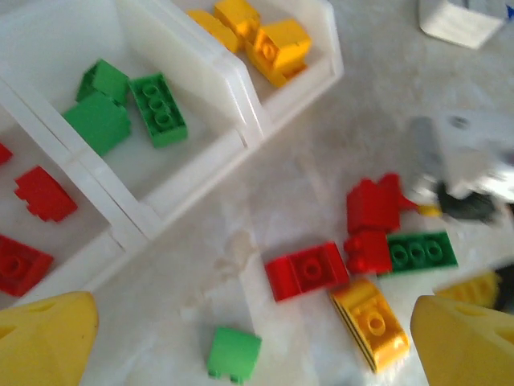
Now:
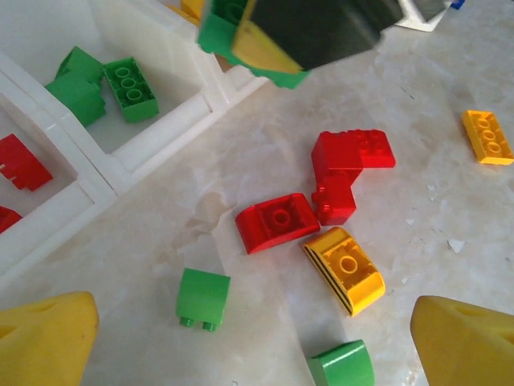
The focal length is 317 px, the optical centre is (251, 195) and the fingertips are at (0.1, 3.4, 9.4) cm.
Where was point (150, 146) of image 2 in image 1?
[182, 189]
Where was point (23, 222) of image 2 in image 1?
[57, 275]
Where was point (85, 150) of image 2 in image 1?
[119, 201]
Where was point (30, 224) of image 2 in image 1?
[64, 277]
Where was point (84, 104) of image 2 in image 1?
[111, 129]
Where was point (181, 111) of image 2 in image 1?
[215, 148]
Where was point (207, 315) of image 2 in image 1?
[234, 368]
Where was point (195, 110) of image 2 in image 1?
[229, 146]
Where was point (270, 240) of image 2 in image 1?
[300, 293]
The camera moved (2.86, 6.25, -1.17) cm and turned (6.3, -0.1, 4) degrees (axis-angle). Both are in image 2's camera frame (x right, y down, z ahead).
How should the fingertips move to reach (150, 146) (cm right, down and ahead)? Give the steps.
In image 1: (182, 189)
Lens distortion: small
With the camera's turn undone = (182, 189) rotated by (-6.3, 0.1, -4) degrees = (183, 229)
Parallax in y = 229 - 146 = 83 px
Pixels from centre = 229 - 195 = 34 px
Depth = (focal length * move down - pixels from centre * move ahead) / parallax = (317 * 6.25 - 34 * (-1.17)) / 83 = (1981.25 - (-39.78)) / 83 = 2021.03 / 83 = 24.3 cm
Right of the camera = (x - centre x) * depth / focal length = (150 - 251) * 24.3 / 317 = -7.7 cm
Down from the camera = (y - centre y) * depth / focal length = (146 - 195) * 24.3 / 317 = -3.8 cm
From the fingertips = (right, down, depth) - fingertips = (-7.7, -3.8, 24.3) - (0.1, 3.4, 9.4) = (-7.8, -7.2, 14.9) cm
Between the fingers? no
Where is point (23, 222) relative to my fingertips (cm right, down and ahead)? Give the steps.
In image 1: (57, 275)
Lens distortion: small
With the camera's turn undone = (57, 275) rotated by (-6.3, 0.1, -4) degrees = (58, 327)
Parallax in y = 327 - 222 = 105 px
Pixels from centre = 327 - 195 = 132 px
Depth = (focal length * move down - pixels from centre * move ahead) / parallax = (317 * 6.25 - 132 * (-1.17)) / 105 = (1981.25 - (-154.44)) / 105 = 2135.69 / 105 = 20.3 cm
Right of the camera: about -14.8 cm
Down from the camera: about 1.7 cm
From the fingertips = (right, down, depth) - fingertips = (-14.8, 1.7, 20.3) - (0.1, 3.4, 9.4) = (-14.9, -1.7, 10.9) cm
Between the fingers? no
